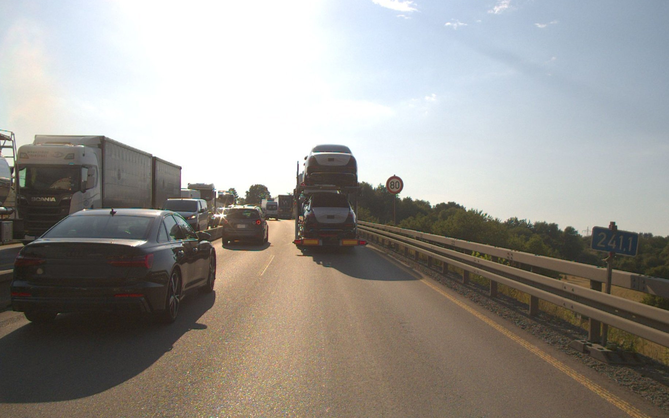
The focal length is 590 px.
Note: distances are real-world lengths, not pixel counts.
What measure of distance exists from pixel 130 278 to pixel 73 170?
717 inches

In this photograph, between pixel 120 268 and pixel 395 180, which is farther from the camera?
pixel 395 180

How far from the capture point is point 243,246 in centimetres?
2316

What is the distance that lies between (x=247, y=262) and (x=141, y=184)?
13900 millimetres

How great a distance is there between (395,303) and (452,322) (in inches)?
70.8

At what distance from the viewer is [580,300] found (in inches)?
274

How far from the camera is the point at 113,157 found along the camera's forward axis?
24053 mm

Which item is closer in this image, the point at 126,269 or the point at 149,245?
the point at 126,269

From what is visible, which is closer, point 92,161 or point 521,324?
point 521,324

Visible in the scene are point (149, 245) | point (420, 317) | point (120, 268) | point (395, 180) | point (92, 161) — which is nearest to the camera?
point (120, 268)

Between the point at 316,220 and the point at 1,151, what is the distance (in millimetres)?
9676

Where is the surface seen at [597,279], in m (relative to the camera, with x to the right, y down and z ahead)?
(3.16, 0.81, 7.05)

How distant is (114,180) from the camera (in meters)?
24.0

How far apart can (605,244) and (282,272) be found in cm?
900

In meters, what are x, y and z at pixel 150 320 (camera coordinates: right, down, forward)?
(-2.04, 1.18, 6.55)

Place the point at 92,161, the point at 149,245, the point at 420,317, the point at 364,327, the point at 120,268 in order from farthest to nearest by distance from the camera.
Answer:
the point at 92,161, the point at 420,317, the point at 364,327, the point at 149,245, the point at 120,268

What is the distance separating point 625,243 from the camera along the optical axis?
21.3ft

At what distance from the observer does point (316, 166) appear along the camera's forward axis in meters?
20.1

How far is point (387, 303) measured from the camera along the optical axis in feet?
32.1

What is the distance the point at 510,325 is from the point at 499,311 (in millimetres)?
1194

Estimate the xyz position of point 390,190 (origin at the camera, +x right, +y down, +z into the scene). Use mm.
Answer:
(2395, -750, 25121)

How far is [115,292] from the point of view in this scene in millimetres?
6202

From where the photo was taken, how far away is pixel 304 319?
324 inches
